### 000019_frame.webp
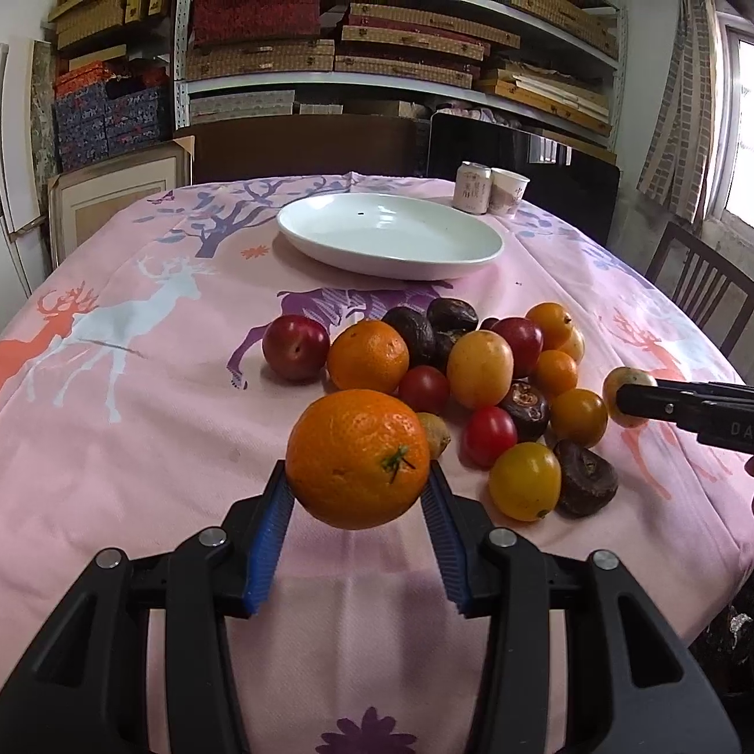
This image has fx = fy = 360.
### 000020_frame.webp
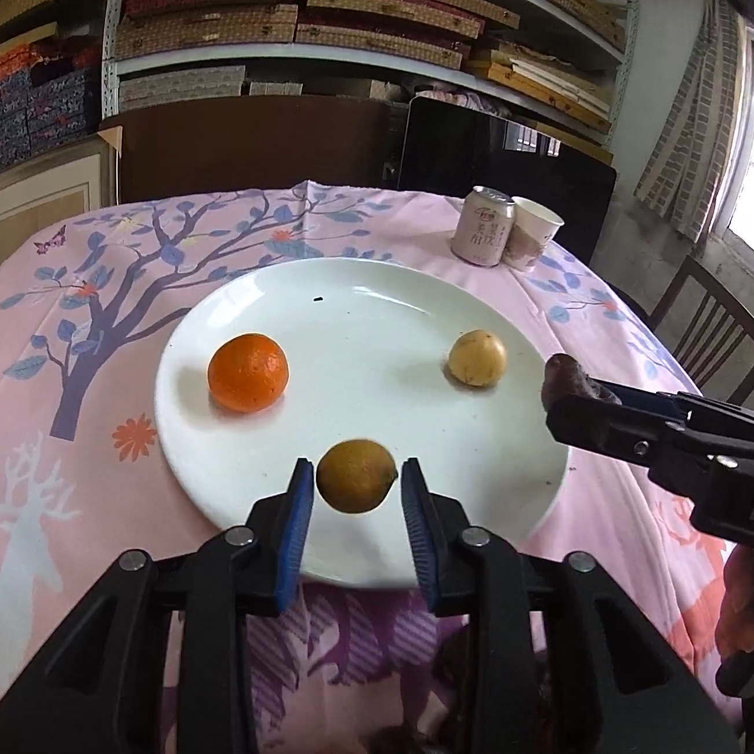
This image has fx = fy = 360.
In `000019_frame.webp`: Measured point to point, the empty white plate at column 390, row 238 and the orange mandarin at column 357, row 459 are 363 millimeters apart.
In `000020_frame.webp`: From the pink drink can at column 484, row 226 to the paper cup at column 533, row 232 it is 69 millimeters.
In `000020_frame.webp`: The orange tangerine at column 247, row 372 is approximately 45 millimeters in width.
